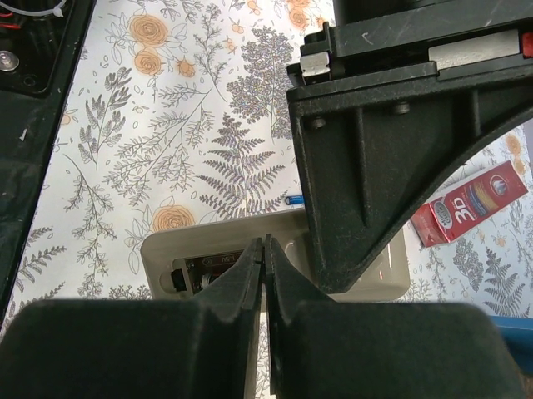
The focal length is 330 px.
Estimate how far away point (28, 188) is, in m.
0.275
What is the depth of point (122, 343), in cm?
3.2
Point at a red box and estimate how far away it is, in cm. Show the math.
Position in the image: (465, 204)
Edge pixels: (454, 184), (479, 222)
Apparent size = √((479 − 454)² + (222 − 184)²) = 45 px
Real size ≈ 5.9 cm
Distance = focal length × real size / apparent size = 330 × 5.9 / 45 = 43.3 cm
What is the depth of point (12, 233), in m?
0.263
